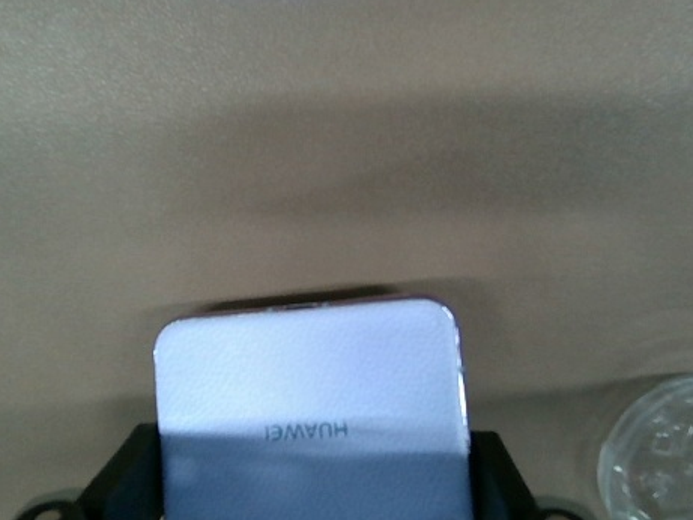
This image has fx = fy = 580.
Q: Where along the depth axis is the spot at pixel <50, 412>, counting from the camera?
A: 0.169 m.
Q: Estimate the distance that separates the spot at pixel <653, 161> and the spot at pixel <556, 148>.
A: About 0.028 m, straight-line.
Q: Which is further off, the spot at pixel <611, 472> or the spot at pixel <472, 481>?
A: Probably the spot at pixel <611, 472>.
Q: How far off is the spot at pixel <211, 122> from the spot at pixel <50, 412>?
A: About 0.095 m apart.
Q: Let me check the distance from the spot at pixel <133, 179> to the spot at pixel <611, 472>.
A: I get 0.165 m.
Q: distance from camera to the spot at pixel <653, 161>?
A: It's about 0.158 m away.
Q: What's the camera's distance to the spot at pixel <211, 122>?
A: Close to 0.151 m.
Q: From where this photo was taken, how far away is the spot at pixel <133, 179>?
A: 0.154 m from the camera.
